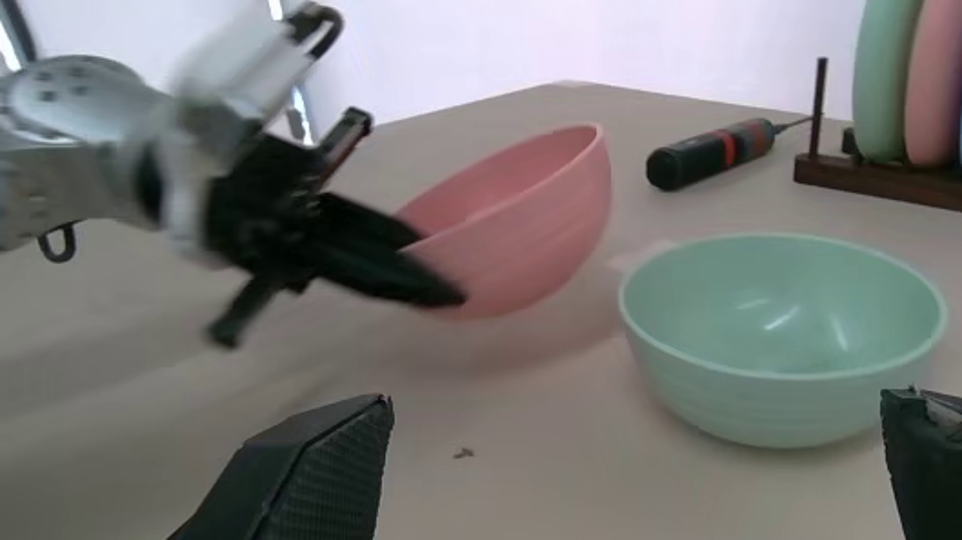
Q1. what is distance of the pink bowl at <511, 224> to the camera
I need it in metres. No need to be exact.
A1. 0.32m.

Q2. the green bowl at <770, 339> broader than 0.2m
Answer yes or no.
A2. No.

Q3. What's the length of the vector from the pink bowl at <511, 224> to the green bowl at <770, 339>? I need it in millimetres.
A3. 134mm.

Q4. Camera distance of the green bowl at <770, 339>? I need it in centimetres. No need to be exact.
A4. 34cm.

